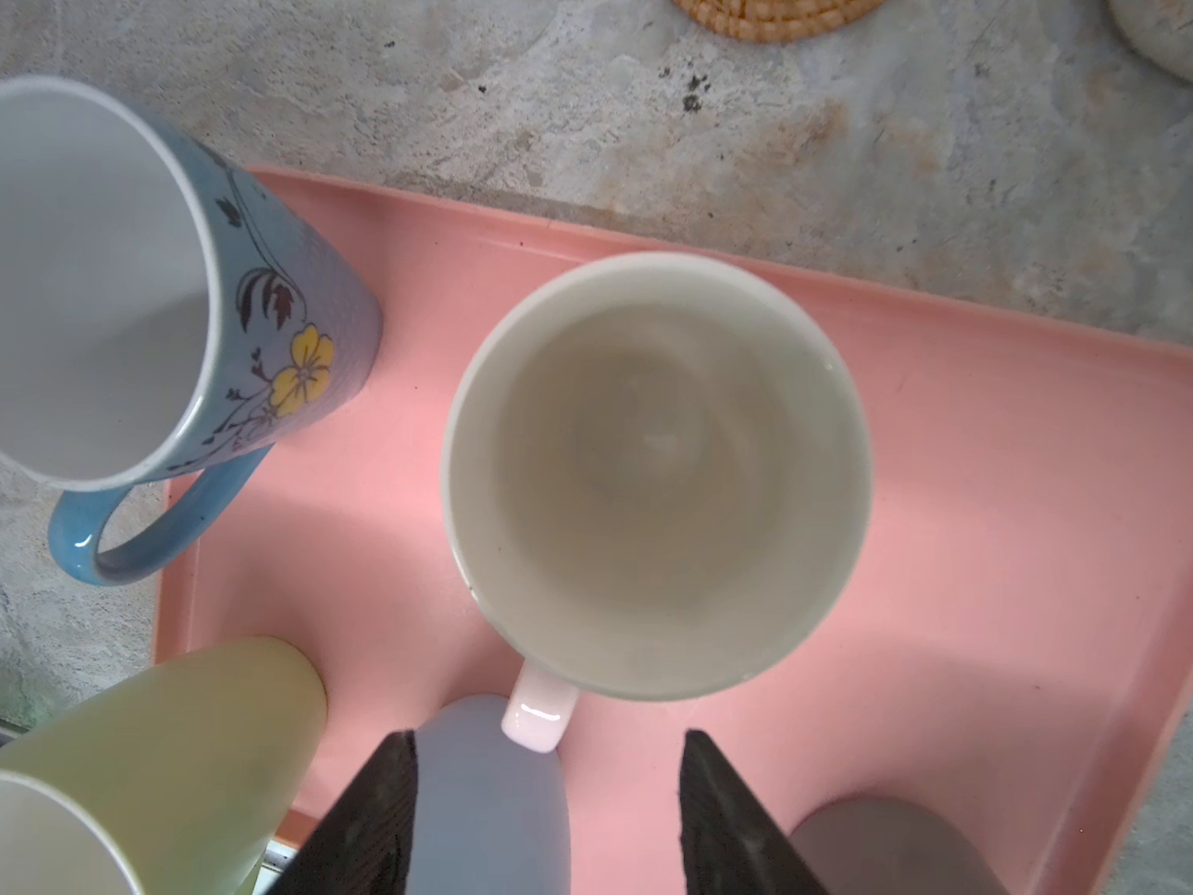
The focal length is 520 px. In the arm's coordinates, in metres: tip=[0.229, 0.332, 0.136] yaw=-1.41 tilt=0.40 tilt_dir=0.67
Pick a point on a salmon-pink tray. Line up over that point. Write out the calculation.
Salmon-pink tray: pixel (1084, 458)
Going straight down, the gripper lands at: (556, 674)
Offset right in the picture: about 0.165 m
Offset up in the picture: about 0.043 m
Picture right, in the arm's axes = (cos(yaw), sin(yaw)) = (cos(-1.41), sin(-1.41)) = (0.160, -0.987)
Picture up, in the arm's axes = (-sin(yaw), cos(yaw)) = (0.987, 0.160)
Move = offset right * picture right + offset up * picture up = 0.165 * (0.160, -0.987) + 0.043 * (0.987, 0.160) = (0.069, -0.156) m
New position = tip + move = (0.229, 0.332) + (0.069, -0.156) = (0.298, 0.176) m
Length of the move = sqrt(0.069^2 + (-0.156)^2) = 0.171 m
Lined up already (within 0.02 m)? 0.171 >= 0.02, so no
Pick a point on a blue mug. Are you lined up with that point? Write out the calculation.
Blue mug: pixel (77, 222)
Going straight down, the gripper lands at: (556, 674)
Offset right in the picture: about -0.131 m
Offset up in the picture: about 0.105 m
Picture right, in the arm's axes = (cos(yaw), sin(yaw)) = (cos(-1.41), sin(-1.41)) = (0.160, -0.987)
Picture up, in the arm's axes = (-sin(yaw), cos(yaw)) = (0.987, 0.160)
Move = offset right * picture right + offset up * picture up = -0.131 * (0.160, -0.987) + 0.105 * (0.987, 0.160) = (0.083, 0.146) m
New position = tip + move = (0.229, 0.332) + (0.083, 0.146) = (0.312, 0.478) m
Length of the move = sqrt(0.083^2 + 0.146^2) = 0.168 m
Lined up (within 0.02 m)? 0.168 >= 0.02, so no
